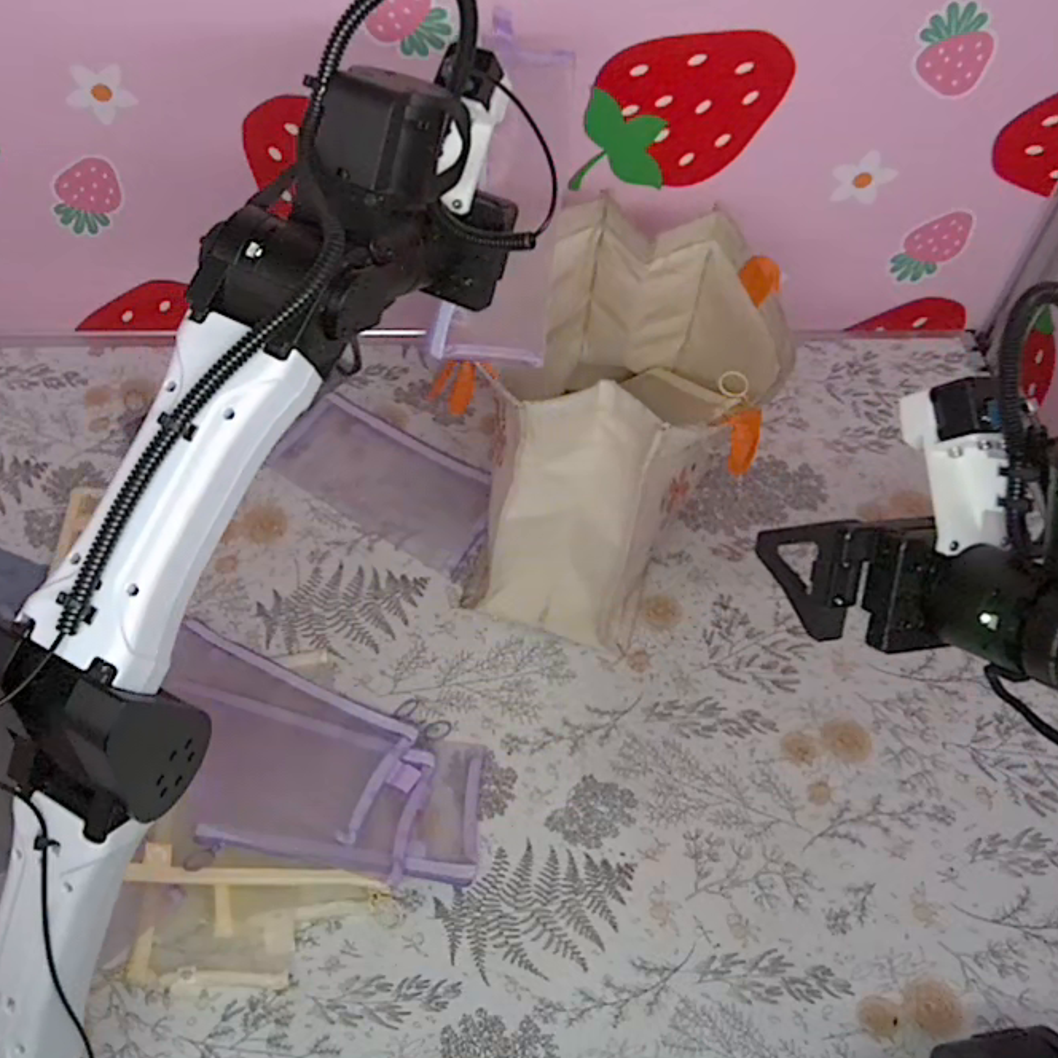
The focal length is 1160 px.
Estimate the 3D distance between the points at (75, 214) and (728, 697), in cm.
76.7
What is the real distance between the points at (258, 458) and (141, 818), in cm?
19.3
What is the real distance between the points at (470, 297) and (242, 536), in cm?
44.3
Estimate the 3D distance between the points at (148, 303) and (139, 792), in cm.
76.6
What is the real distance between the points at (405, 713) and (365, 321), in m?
0.46
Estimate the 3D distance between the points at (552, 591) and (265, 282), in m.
0.53
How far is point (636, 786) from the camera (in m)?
0.93
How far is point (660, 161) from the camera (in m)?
1.12
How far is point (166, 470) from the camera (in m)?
0.55
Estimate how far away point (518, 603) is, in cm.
101.1
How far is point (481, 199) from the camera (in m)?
0.70
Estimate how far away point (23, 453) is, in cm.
114.8
